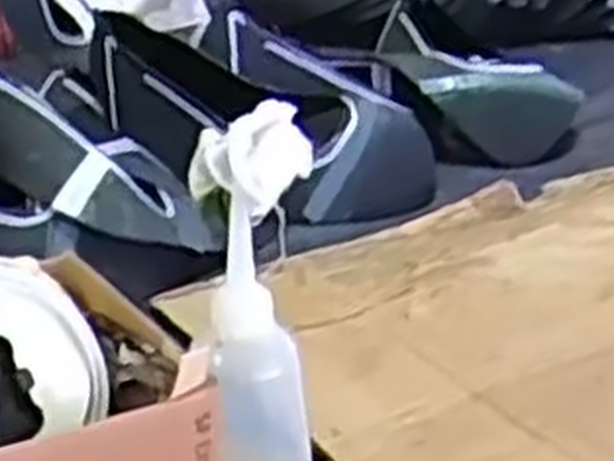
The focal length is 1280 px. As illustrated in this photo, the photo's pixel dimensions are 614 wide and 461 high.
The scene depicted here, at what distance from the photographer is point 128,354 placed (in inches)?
23.29

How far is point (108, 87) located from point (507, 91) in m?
0.325

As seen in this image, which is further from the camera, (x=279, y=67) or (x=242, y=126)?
(x=279, y=67)

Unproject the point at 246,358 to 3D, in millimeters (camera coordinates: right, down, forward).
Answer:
(-28, 60, 600)

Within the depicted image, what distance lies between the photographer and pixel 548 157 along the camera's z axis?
1.057 m

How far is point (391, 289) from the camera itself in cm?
82.9

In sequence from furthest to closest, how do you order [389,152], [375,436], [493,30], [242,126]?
[493,30], [389,152], [375,436], [242,126]

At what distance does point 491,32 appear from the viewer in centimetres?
134.1

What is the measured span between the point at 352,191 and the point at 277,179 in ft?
1.266

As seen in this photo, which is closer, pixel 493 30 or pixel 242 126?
pixel 242 126

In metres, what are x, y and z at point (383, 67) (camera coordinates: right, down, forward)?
(0.066, -0.141, 1.127)

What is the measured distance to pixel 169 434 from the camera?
1.802 feet

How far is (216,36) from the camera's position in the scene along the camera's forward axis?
1.039 m

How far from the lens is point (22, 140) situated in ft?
2.763

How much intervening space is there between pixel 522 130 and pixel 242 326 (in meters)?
0.523

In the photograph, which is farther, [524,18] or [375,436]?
[524,18]

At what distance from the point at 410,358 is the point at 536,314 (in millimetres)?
106

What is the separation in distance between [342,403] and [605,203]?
357 millimetres

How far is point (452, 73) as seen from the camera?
109.1cm

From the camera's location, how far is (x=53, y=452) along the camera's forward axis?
0.523 m

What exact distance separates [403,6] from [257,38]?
0.857 feet

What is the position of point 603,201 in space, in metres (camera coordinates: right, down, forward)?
(0.218, -0.021, 0.973)

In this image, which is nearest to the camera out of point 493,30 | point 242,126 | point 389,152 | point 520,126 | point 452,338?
point 242,126
